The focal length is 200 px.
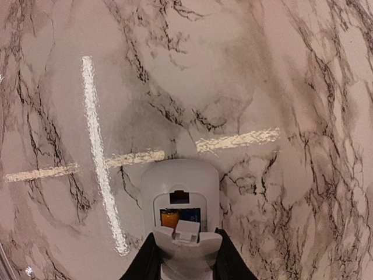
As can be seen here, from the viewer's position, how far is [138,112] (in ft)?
0.398

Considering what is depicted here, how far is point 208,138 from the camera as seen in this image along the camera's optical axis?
0.121 meters

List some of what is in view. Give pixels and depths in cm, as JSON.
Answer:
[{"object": "dark battery", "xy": [191, 214], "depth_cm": 10.0}, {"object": "white remote control", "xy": [181, 181], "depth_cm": 10.2}, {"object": "orange battery", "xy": [169, 217], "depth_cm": 9.9}, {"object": "small white battery cover", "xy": [187, 239], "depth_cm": 6.9}]

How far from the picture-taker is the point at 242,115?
0.121m

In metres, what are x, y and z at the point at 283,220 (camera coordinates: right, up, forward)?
(0.072, -0.058, 0.121)

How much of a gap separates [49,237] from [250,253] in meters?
0.154

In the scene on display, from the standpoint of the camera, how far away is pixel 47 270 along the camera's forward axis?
12.1 cm

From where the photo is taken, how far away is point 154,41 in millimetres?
121

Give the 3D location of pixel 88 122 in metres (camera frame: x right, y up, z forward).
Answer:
(-0.061, 0.010, 0.121)

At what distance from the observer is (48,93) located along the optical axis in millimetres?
121

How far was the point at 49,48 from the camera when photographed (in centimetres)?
12.1

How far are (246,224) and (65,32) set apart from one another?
0.193 meters

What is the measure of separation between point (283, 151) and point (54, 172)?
0.522ft

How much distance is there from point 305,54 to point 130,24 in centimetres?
12.9

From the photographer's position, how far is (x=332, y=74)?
12.2 centimetres
